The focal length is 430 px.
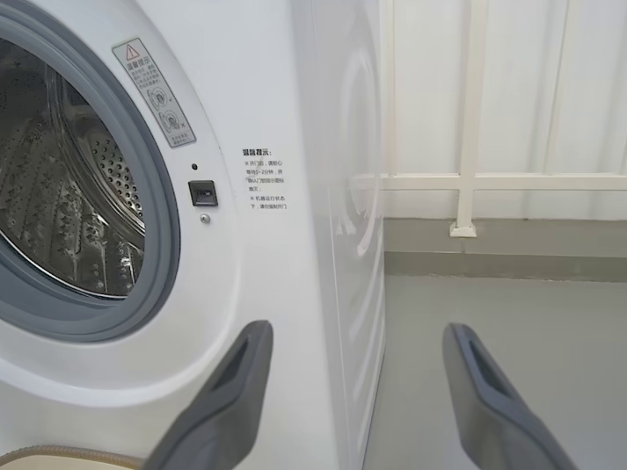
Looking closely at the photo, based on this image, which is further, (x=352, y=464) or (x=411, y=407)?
(x=411, y=407)

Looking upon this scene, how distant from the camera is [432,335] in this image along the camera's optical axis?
2.881ft

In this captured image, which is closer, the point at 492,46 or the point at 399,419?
the point at 399,419

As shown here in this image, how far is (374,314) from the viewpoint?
0.674m

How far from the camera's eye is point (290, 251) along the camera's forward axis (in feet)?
1.154

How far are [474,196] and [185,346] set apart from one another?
3.147ft

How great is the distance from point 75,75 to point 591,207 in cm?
121.0

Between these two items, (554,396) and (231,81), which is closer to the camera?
(231,81)

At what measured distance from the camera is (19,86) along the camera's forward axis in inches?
24.66

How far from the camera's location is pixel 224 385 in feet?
0.277

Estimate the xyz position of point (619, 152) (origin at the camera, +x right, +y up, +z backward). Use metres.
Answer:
(0.745, 0.202, -0.997)

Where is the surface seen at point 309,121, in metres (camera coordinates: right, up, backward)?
(-0.002, 0.082, -0.321)

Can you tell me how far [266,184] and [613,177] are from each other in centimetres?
102.2

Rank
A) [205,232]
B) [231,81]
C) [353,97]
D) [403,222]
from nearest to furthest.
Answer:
1. [231,81]
2. [205,232]
3. [353,97]
4. [403,222]

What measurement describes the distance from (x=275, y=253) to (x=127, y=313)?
0.197 metres

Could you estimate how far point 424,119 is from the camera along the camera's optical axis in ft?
3.494

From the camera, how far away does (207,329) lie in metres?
0.426

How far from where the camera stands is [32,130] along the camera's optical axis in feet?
2.234

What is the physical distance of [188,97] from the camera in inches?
13.34

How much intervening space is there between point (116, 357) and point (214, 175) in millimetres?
262

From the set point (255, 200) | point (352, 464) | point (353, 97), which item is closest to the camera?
point (255, 200)

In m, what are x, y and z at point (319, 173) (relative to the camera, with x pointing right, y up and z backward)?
(0.007, 0.048, -0.348)

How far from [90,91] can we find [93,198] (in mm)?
352
